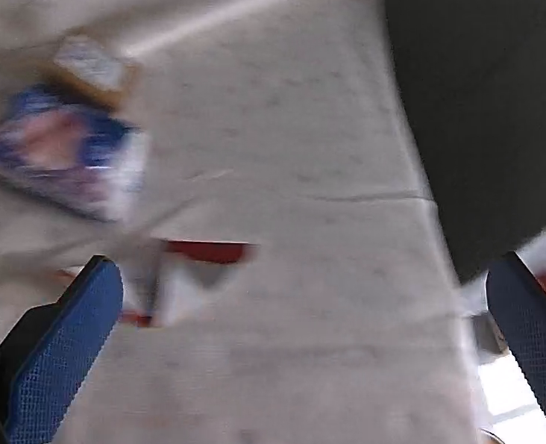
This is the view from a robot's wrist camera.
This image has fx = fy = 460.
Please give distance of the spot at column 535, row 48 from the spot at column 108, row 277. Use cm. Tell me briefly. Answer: approx 62.1 centimetres
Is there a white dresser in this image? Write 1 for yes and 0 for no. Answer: 0
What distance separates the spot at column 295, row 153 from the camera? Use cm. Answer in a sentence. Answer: I'd estimate 28.5 centimetres.
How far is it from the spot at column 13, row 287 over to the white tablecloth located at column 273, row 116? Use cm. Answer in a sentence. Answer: My estimate is 19.3 centimetres.
